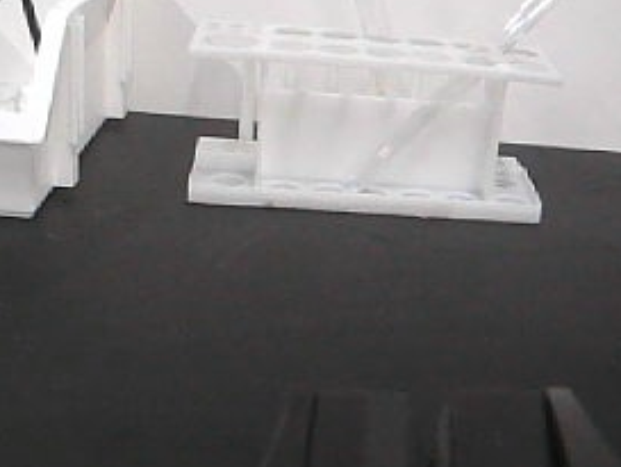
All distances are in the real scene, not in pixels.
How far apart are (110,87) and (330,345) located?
334 millimetres

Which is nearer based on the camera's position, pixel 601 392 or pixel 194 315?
pixel 601 392

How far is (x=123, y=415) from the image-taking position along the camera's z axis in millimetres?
473

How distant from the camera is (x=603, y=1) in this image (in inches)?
31.05

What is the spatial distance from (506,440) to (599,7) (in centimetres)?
73.7

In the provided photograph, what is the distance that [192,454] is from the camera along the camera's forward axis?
0.450 metres

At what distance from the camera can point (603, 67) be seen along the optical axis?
2.652ft

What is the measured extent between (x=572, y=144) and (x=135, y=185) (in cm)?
33.1

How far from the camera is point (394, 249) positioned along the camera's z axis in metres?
0.639

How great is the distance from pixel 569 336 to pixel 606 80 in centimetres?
31.8

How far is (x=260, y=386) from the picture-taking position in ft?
1.633

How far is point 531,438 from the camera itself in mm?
103

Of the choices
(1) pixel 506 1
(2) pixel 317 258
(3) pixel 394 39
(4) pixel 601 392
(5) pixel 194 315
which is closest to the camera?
(4) pixel 601 392

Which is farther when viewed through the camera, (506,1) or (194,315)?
(506,1)

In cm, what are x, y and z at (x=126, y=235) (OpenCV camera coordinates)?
(-10.0, 0.1, 63.4)

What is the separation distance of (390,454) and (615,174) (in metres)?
0.712

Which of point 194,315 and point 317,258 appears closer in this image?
point 194,315

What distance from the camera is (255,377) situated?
1.659 feet

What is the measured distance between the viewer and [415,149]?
69.5 centimetres

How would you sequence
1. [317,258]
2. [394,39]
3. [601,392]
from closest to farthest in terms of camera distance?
[601,392] < [317,258] < [394,39]

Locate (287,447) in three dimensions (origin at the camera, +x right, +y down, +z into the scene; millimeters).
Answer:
(-2, 19, 104)

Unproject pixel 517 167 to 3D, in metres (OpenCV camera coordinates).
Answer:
(0.140, -0.044, 0.750)

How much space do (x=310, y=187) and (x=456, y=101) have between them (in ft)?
0.341
